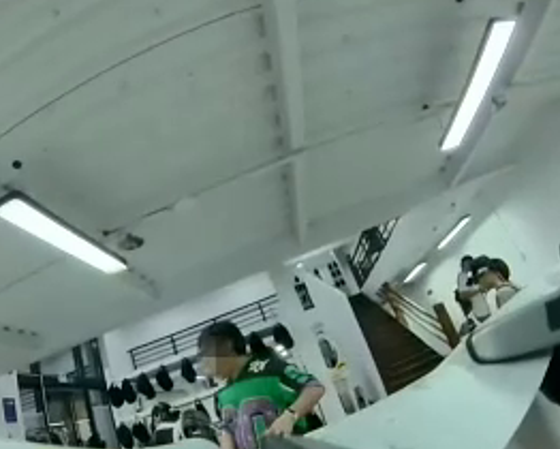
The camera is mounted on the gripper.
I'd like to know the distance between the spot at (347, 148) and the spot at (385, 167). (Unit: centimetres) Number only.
76.2
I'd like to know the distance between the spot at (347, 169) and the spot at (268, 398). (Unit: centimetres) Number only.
237.9
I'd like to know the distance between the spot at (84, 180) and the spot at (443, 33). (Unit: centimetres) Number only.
269.4
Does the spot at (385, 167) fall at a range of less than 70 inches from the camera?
no
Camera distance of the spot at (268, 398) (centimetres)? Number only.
144.4
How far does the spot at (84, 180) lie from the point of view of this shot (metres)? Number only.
1.982
